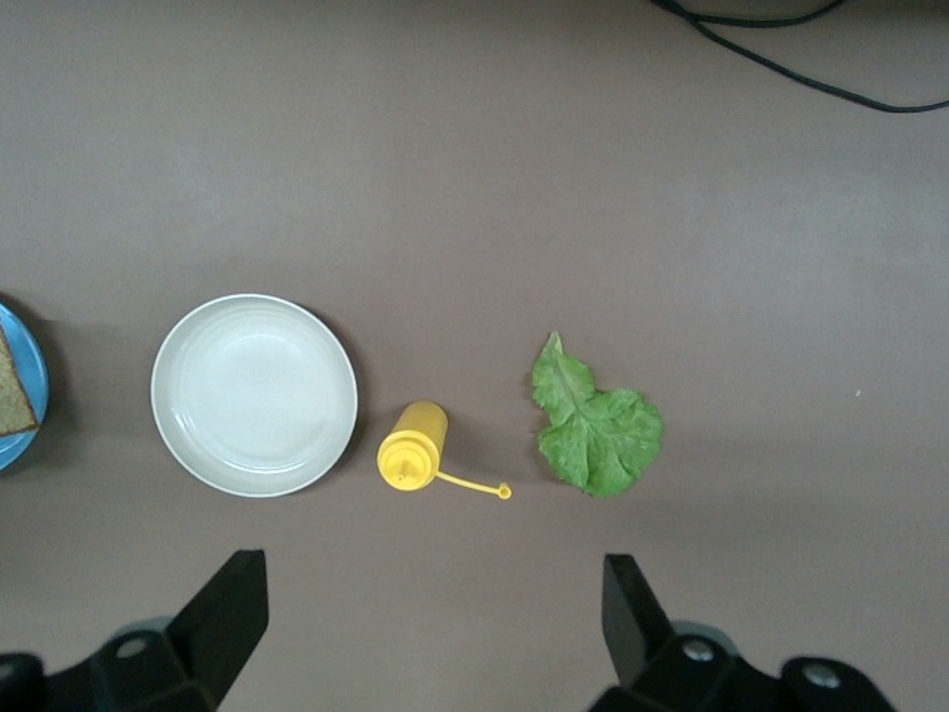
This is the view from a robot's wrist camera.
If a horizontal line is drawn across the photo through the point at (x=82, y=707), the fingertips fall above it.
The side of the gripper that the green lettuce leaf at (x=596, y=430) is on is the right.
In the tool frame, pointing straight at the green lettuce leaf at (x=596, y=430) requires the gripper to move down.
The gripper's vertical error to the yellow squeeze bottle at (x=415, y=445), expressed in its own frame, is 3.5 centimeters down.
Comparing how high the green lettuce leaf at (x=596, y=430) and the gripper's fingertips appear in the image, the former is higher.
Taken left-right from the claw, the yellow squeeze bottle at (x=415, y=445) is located 3.3 centimeters left.
